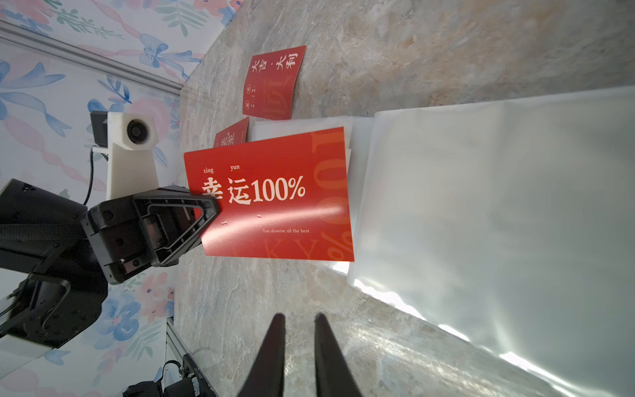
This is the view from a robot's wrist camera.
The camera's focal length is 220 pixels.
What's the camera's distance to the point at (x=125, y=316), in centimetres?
66.3 cm

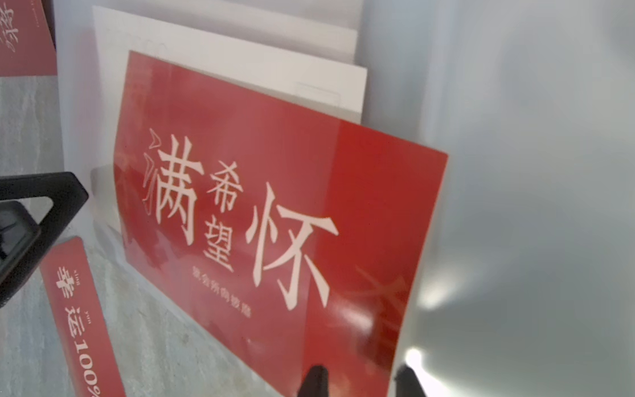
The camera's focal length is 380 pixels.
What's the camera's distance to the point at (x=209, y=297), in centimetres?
15.7 cm

